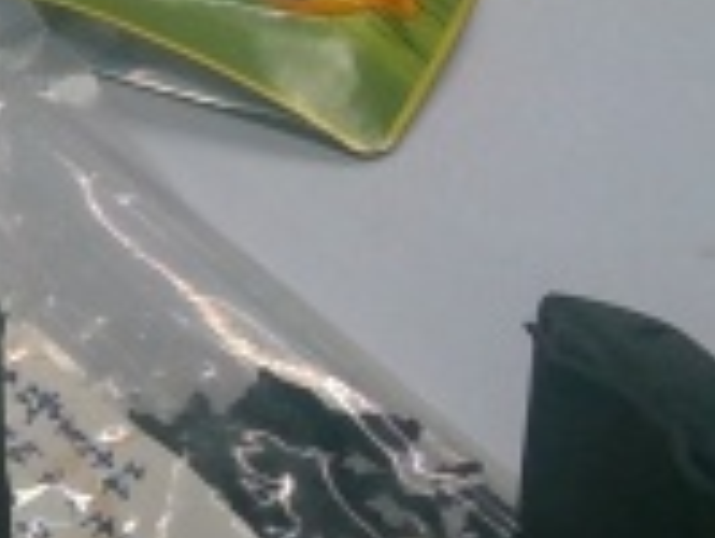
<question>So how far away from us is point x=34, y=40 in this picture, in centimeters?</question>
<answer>24.7 centimeters or so.</answer>
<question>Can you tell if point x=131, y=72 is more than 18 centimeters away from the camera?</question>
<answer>yes</answer>
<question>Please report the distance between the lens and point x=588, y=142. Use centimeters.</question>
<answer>It's about 24.5 centimeters away.</answer>
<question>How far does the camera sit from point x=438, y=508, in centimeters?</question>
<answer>The depth is 16.2 centimeters.</answer>
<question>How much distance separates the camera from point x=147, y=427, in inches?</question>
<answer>Point x=147, y=427 sits about 6.4 inches away.</answer>
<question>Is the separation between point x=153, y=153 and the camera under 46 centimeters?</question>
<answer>yes</answer>
